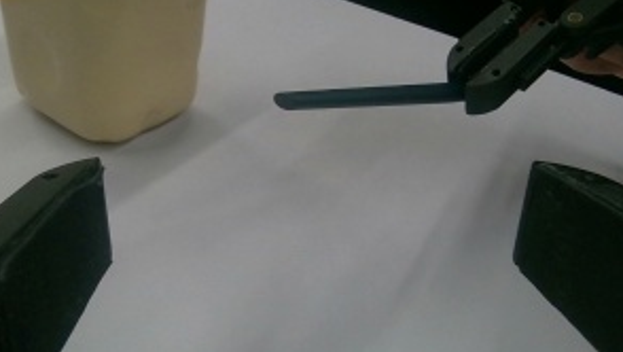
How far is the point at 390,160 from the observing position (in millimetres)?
298

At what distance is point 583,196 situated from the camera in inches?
3.28

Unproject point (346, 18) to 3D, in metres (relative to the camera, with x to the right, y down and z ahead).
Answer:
(0.035, -0.163, 0.480)

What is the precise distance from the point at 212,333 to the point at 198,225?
0.189 feet

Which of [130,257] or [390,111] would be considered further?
[390,111]

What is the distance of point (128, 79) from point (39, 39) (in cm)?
4.6

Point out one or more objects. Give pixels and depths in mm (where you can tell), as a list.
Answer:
- pencil [367, 94]
- cup [102, 18]: 195 mm

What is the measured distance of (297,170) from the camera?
0.27 meters

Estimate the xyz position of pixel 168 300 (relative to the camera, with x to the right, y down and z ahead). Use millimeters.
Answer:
(-58, 50, 181)

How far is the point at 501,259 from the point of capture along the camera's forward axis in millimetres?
247

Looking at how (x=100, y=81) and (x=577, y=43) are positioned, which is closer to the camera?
(x=577, y=43)

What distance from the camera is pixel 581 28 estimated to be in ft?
0.61

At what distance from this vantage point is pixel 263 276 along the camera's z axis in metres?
0.20

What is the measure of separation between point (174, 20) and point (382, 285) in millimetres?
164

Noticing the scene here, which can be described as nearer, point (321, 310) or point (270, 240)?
point (321, 310)

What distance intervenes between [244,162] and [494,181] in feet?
0.52

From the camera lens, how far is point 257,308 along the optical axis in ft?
0.62

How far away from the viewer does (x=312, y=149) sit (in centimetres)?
28.7
